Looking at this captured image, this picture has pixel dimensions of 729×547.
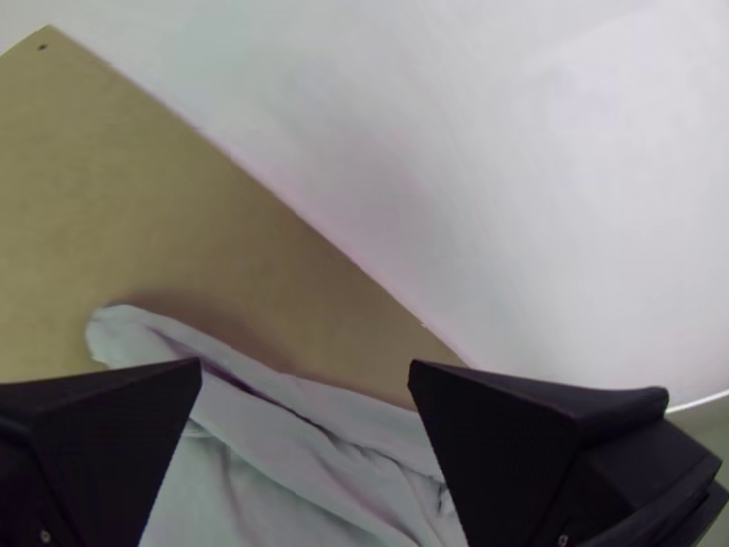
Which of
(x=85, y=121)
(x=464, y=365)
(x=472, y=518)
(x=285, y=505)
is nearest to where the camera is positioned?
(x=472, y=518)

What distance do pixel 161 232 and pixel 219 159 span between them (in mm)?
87

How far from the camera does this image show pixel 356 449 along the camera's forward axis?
0.302m

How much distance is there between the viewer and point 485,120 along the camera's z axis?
22.1 centimetres

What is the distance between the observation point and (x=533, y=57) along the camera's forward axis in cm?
17.3

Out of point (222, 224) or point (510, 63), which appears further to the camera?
point (222, 224)

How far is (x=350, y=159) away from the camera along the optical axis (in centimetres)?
27.3

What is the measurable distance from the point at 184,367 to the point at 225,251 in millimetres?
177

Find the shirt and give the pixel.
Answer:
[287, 446]

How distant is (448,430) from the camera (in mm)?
85

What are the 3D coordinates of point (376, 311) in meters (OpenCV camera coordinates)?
(0.013, 0.040, 0.368)

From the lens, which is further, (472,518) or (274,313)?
(274,313)

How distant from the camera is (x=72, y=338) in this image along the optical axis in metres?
0.150

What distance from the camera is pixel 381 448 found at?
325mm

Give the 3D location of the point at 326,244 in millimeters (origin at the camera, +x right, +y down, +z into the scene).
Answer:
(-36, -28, 335)

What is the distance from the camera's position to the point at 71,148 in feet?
0.544

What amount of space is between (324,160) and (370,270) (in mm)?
138

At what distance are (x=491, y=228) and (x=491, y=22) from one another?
18.6 cm
